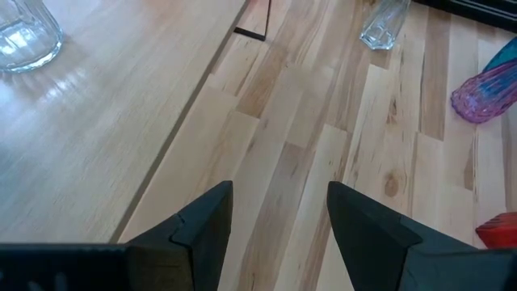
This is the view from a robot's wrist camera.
**Does the end effector need a leftward or rightward shift to align with the ribbed pink vase at (485, 96)?**
Right, as far as I can tell.

**How far must the end effector move forward until its tips are level with the ribbed pink vase at (485, 96)?**
About 28.5 cm along the axis.

